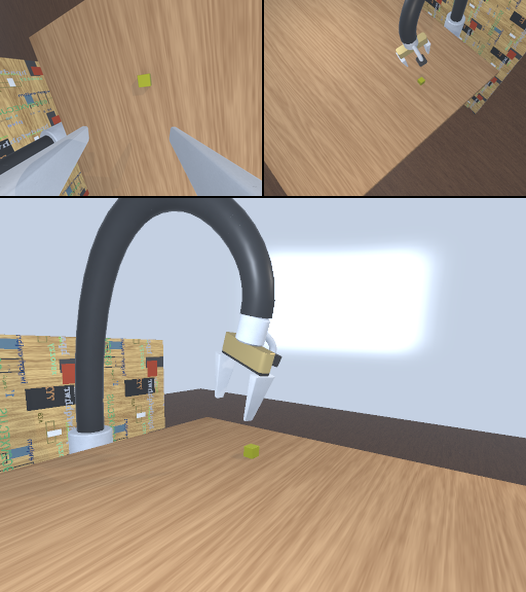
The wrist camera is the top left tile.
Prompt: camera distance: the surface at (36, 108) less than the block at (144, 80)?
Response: no

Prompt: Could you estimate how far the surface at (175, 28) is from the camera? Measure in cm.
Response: 15.4 cm

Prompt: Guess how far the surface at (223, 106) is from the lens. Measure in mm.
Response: 160 mm

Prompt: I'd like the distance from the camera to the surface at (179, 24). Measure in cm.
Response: 15.2 cm

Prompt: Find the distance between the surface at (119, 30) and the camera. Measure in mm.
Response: 181 mm

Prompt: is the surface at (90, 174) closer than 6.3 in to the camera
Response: no

